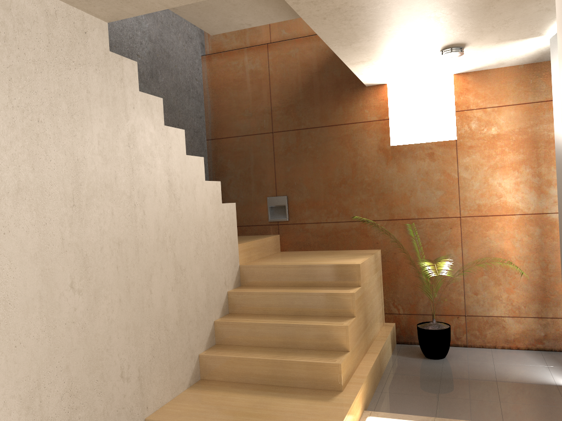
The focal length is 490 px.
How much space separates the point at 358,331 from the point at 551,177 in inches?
86.9

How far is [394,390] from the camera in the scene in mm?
3618

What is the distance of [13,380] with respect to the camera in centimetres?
209

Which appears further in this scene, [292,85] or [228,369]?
[292,85]

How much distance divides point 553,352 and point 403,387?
1570 mm

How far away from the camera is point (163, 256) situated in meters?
3.16

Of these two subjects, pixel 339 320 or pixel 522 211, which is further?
pixel 522 211

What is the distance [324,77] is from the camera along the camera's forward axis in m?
4.89

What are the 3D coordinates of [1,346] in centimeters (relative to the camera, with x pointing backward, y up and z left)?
(-205, -57, 117)

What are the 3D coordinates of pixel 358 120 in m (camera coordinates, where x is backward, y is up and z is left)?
(-4.79, 0.89, -0.76)

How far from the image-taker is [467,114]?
443 cm

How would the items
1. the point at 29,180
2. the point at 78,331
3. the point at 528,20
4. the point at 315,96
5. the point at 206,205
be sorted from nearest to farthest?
the point at 29,180, the point at 78,331, the point at 528,20, the point at 206,205, the point at 315,96

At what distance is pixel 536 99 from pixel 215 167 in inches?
125

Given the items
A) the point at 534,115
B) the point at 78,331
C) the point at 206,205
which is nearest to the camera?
the point at 78,331

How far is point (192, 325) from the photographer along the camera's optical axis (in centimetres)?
345

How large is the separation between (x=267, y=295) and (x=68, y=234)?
5.89ft

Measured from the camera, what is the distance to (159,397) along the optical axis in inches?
120

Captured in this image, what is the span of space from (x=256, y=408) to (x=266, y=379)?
379 millimetres

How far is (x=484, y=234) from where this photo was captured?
4.42 metres

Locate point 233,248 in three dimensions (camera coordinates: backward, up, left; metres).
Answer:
(-4.11, -0.32, 0.40)

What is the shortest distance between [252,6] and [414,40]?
3.80ft

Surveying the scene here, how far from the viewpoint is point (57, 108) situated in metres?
2.39

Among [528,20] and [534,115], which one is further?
[534,115]
